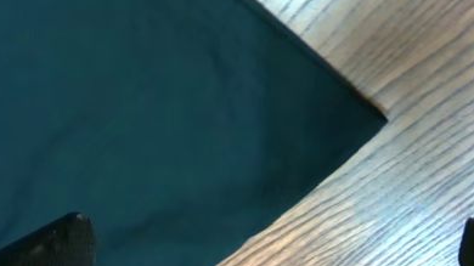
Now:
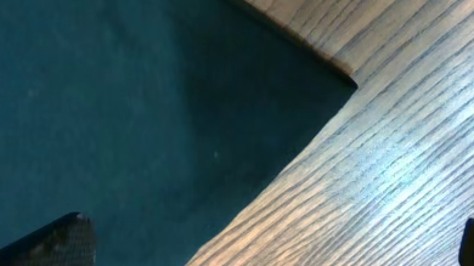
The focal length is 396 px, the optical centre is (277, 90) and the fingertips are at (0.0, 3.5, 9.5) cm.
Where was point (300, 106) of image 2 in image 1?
[342, 130]
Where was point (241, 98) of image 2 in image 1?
[297, 121]
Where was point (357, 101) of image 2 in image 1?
[387, 133]
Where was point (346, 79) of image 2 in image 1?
[380, 114]
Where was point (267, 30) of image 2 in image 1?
[324, 71]
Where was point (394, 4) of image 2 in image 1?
[420, 62]
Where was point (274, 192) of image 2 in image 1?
[311, 202]
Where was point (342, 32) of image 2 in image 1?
[379, 79]
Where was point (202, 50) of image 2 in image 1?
[274, 81]
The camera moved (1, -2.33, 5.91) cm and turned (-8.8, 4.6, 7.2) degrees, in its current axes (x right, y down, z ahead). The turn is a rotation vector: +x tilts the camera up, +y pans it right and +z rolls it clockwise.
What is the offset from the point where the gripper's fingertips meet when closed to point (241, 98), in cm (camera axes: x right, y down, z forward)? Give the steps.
Match in image 1: (297, 121)
Lens distortion: small
With the camera's turn undone = (297, 121) rotated by (8.8, -4.6, -7.2) degrees = (265, 59)
Parallax in y = 59 - 98 = -39 px
Pixels from centre = 59 - 90 = -31 px
Depth = (focal length × move down - pixels from centre × move ahead) / parallax = (396 × (-2.33) - (-31) × 5.91) / (-39) = (-922.68 - (-183.21)) / (-39) = -739.47 / (-39) = 19.0 cm
Right of the camera = (x - centre x) × depth / focal length = (241 - 277) × 19.0 / 396 = -1.7 cm
Down from the camera = (y - centre y) × depth / focal length = (98 - 90) × 19.0 / 396 = 0.4 cm
From the fingertips = (right, down, depth) - fingertips = (-1.7, 0.4, 19.0) - (0.0, 3.5, 9.5) = (-1.7, -3.1, 9.5) cm
Between the fingers? no
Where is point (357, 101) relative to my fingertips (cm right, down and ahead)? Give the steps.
Match in image 1: (387, 133)
Lens distortion: small
With the camera's turn undone = (387, 133) rotated by (8.8, -4.6, -7.2) degrees = (354, 60)
Parallax in y = 60 - 101 = -41 px
Pixels from centre = 60 - 90 = -30 px
Depth = (focal length × move down - pixels from centre × move ahead) / parallax = (396 × (-2.33) - (-30) × 5.91) / (-41) = (-922.68 - (-177.3)) / (-41) = -745.38 / (-41) = 18.2 cm
Right of the camera = (x - centre x) × depth / focal length = (357 - 277) × 18.2 / 396 = 3.7 cm
Down from the camera = (y - centre y) × depth / focal length = (101 - 90) × 18.2 / 396 = 0.5 cm
From the fingertips = (right, down, depth) - fingertips = (3.7, 0.5, 18.2) - (0.0, 3.5, 9.5) = (3.7, -3.0, 8.7) cm
Between the fingers? no
